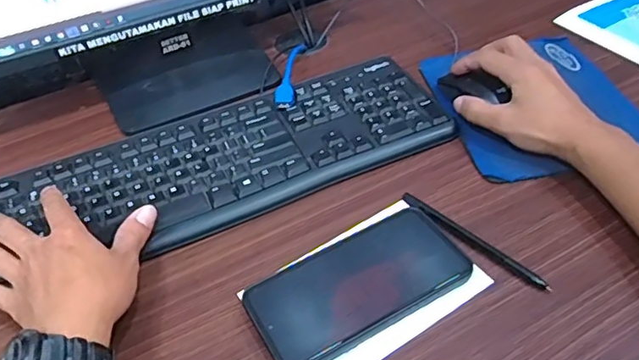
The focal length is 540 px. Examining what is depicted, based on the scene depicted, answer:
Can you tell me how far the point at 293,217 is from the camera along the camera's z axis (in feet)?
1.587

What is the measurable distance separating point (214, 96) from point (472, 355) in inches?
15.40

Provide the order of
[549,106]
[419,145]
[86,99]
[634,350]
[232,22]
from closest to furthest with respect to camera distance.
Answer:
[634,350]
[549,106]
[419,145]
[86,99]
[232,22]

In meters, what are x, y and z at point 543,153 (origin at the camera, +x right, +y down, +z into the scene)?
(0.198, -0.023, 0.476)

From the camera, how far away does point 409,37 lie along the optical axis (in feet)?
2.205

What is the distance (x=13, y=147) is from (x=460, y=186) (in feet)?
1.589

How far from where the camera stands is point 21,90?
67.3 centimetres

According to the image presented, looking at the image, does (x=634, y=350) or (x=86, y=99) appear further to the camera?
(x=86, y=99)

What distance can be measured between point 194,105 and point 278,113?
10.9 centimetres

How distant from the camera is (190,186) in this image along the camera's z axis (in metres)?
0.482

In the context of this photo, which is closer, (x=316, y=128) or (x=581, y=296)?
(x=581, y=296)

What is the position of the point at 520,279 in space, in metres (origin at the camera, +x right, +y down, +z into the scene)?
(0.150, 0.075, 0.402)

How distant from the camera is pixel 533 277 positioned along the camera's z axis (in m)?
0.398

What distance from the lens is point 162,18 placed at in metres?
0.578

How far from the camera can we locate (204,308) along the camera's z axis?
41.1 cm

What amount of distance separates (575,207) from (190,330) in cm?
32.6

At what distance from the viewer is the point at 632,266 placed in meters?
0.401

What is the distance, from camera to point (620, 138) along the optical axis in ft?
1.425

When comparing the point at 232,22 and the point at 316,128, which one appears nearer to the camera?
the point at 316,128

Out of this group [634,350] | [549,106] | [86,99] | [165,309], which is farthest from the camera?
[86,99]

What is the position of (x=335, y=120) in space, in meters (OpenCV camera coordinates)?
(0.016, -0.058, 0.534)

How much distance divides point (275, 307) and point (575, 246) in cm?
23.6

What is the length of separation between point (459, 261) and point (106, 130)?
405 mm
